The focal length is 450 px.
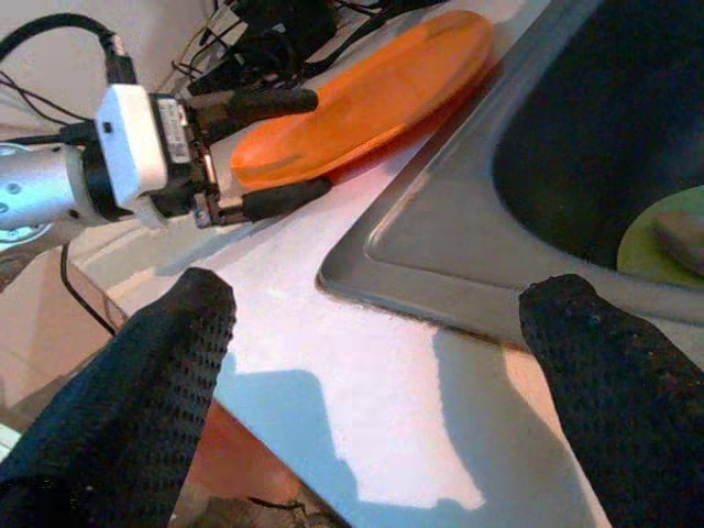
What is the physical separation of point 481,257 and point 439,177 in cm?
7.0

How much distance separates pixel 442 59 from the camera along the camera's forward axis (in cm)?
33.0

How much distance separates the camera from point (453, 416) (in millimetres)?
130

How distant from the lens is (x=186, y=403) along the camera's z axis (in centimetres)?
7.3

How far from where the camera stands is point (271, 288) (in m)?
0.236

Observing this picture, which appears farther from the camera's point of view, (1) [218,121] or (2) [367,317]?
(1) [218,121]

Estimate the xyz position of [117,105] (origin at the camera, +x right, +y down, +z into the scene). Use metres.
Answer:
(-0.104, -0.068, 0.192)

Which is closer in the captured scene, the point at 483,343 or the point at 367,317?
the point at 483,343

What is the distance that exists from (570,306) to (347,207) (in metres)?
0.182

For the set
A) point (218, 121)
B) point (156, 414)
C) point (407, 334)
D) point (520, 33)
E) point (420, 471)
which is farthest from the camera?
point (520, 33)

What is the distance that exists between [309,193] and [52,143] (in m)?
0.152

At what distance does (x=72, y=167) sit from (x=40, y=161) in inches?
0.64

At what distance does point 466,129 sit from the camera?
0.244 m

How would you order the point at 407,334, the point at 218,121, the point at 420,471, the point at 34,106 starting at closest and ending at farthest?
the point at 420,471, the point at 407,334, the point at 218,121, the point at 34,106

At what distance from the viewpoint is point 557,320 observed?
85 millimetres

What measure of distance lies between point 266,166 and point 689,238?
1.025ft

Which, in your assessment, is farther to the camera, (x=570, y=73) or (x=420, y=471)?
(x=570, y=73)

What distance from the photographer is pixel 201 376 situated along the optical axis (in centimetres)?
8.0

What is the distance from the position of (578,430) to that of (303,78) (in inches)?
21.54

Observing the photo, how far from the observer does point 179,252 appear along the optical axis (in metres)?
0.355

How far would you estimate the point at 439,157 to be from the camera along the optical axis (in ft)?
0.777

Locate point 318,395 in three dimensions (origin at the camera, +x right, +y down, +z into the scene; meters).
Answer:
(-0.013, 0.051, 0.165)

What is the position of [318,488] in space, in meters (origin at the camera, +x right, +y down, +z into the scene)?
(-0.011, 0.073, 0.140)
